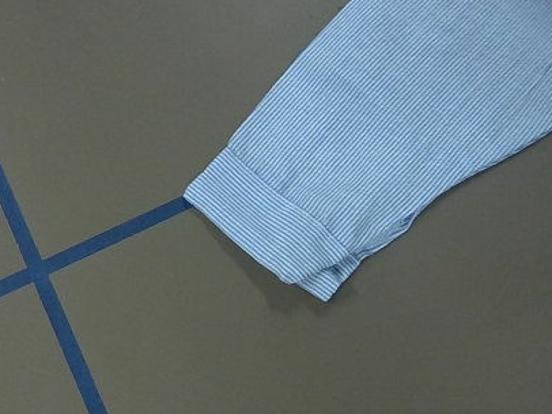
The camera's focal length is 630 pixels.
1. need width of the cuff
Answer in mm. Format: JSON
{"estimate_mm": 42}
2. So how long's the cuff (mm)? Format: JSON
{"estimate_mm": 112}
